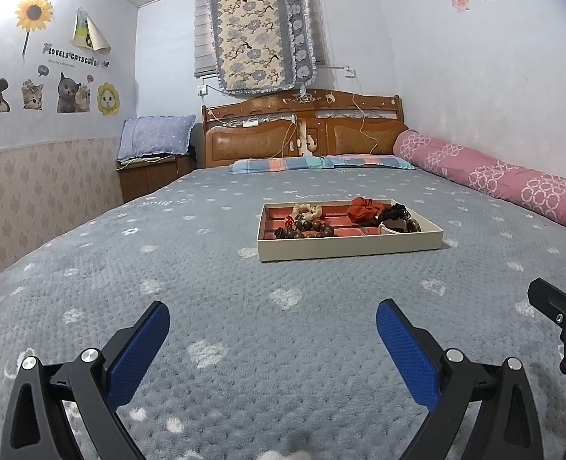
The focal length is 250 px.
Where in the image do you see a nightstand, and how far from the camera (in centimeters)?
[149,175], 178.9 centimeters

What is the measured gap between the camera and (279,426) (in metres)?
0.134

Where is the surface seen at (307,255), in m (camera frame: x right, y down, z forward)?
(0.039, 0.039, 0.390)

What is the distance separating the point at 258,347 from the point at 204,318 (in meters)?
0.078

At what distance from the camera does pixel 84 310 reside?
0.789ft

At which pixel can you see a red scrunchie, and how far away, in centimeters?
(365, 209), 50.1 centimeters

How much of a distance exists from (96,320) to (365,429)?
30.2cm

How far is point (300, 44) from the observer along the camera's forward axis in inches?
68.12

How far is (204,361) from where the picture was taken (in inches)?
7.81

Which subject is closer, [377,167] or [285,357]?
[285,357]

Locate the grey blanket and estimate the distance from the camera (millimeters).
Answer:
[190,283], 331 millimeters

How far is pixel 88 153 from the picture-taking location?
139.1cm

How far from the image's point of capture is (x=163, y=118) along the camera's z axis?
1.850 m

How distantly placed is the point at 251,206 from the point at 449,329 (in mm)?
624

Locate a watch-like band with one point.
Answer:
(396, 228)

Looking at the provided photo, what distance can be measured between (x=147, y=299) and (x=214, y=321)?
10.5cm

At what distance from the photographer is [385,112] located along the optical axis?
1.978 meters

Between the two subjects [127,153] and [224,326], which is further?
[127,153]

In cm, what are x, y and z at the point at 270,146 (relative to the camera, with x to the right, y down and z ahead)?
(-9.4, -67.0, 194.2)

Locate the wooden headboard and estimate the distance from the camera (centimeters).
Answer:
[304,132], 195.4 centimeters

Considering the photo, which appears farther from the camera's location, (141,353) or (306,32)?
(306,32)

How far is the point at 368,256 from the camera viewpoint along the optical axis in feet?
1.275

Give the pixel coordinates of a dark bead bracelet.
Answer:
(308, 231)
